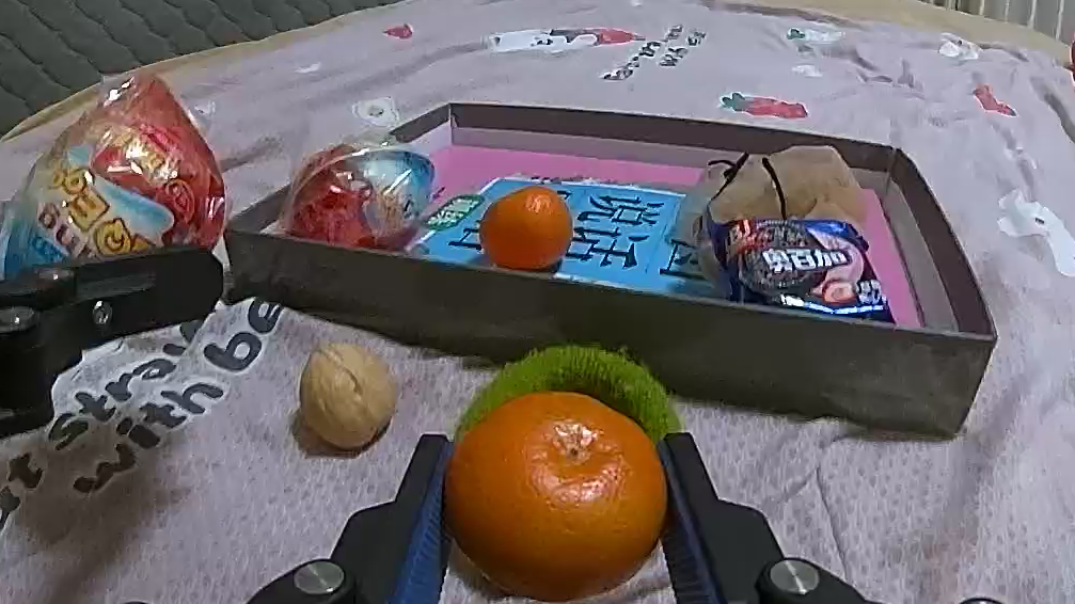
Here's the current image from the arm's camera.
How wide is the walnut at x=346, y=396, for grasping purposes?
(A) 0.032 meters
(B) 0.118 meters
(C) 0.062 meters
A
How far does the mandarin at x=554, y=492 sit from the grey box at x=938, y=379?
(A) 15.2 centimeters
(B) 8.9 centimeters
A
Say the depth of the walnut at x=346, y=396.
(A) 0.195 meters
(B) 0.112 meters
A
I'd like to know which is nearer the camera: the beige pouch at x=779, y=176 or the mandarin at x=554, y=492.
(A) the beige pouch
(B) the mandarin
B
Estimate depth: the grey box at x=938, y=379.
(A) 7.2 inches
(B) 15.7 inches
A
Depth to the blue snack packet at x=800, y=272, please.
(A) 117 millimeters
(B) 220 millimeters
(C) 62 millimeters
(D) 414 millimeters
B
